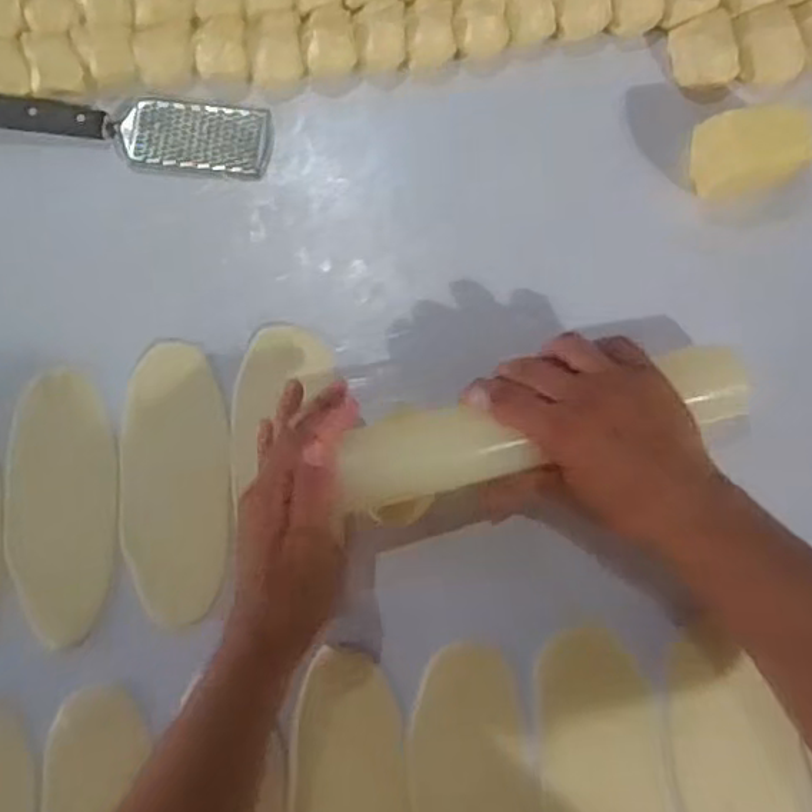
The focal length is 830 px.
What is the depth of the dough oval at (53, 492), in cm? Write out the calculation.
Endpoints: (61, 368), (59, 650)
True span: about 19.4 cm
Span in pixels = sqrt((61 - 59)^2 + (650 - 368)^2) = 282 px
Depth = focal length * true span / span in pixels = 830 * 19.4 / 282 = 57.1 cm
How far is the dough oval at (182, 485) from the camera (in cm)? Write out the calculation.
Endpoints: (176, 340), (174, 628)
True span: about 19.6 cm
Span in pixels = sqrt((176 - 174)^2 + (628 - 340)^2) = 288 px
Depth = focal length * true span / span in pixels = 830 * 19.6 / 288 = 56.5 cm
